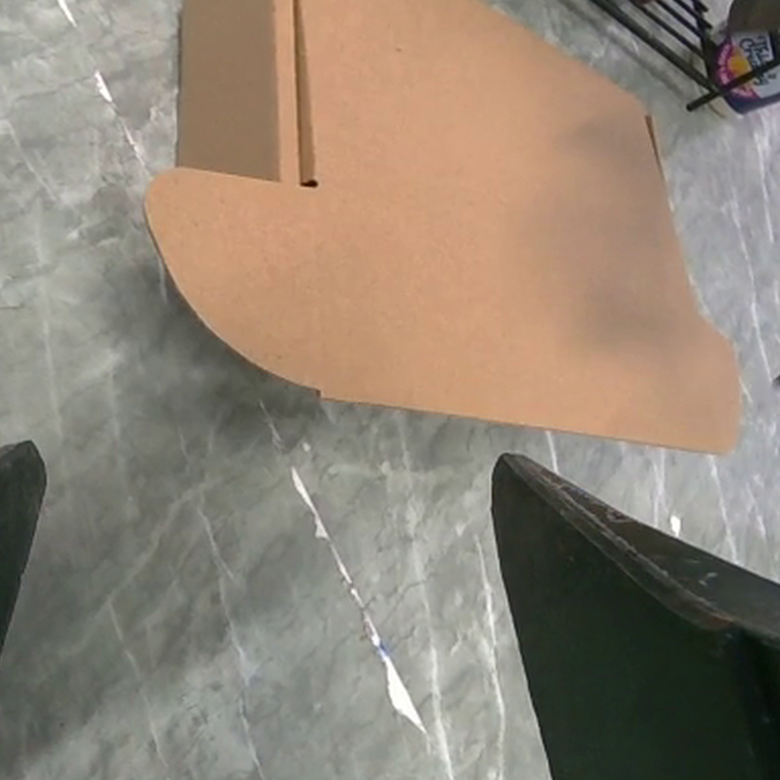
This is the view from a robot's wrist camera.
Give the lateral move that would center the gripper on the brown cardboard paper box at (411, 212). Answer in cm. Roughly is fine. right by 3
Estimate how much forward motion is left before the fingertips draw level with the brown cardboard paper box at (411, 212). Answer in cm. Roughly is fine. 8
